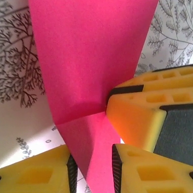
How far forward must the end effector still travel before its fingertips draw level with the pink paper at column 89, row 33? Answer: About 38 mm.
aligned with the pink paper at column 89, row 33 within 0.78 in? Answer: No.
